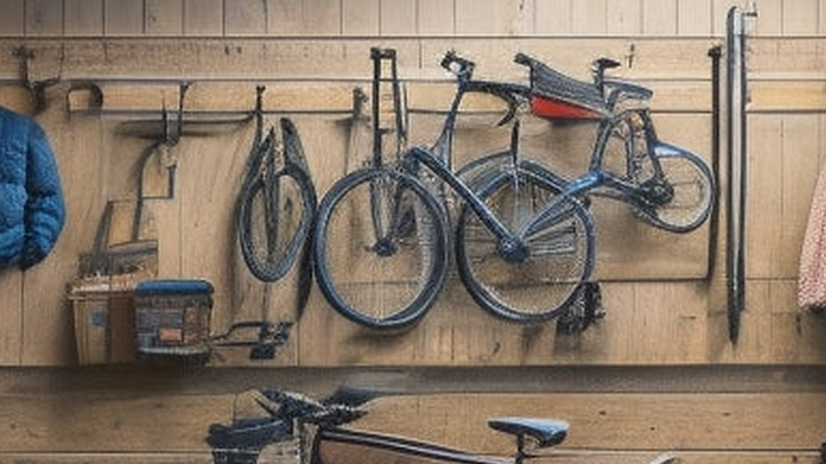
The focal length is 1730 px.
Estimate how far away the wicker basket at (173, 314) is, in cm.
566.4
